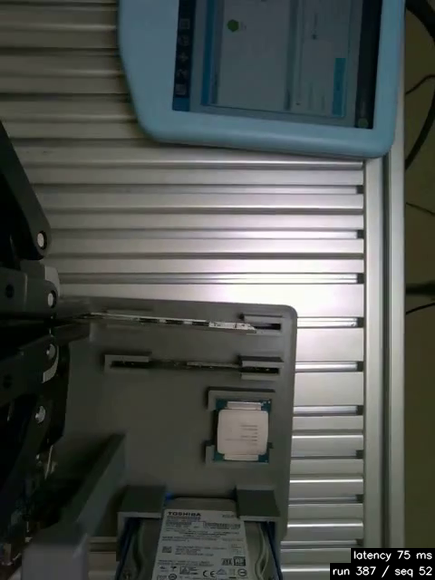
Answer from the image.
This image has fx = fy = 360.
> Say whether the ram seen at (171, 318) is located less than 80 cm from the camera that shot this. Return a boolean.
True
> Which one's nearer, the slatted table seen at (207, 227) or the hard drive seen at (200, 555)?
hard drive
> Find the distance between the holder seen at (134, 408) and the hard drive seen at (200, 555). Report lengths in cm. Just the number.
11.9
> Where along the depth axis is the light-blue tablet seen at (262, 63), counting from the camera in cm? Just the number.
28.6
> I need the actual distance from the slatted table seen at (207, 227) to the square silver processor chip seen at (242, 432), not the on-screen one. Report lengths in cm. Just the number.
17.8
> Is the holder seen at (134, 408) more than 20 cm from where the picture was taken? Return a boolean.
True
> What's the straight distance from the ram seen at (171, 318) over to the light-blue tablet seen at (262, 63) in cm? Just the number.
22.1
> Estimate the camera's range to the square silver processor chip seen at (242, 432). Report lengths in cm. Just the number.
29.5
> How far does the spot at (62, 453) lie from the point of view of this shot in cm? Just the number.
30.4
